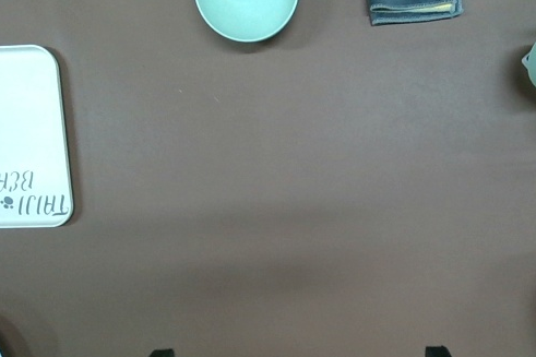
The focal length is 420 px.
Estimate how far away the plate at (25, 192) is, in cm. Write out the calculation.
Physical size: about 26.8 cm
Edge pixels: (25, 45), (25, 226)
Size in the image = 226 - 45 = 181 px
Distance = focal length * physical size / size in the image = 420 * 26.8 / 181 = 62.2 cm
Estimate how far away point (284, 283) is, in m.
0.634
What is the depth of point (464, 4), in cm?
56.8
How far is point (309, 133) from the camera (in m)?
0.603
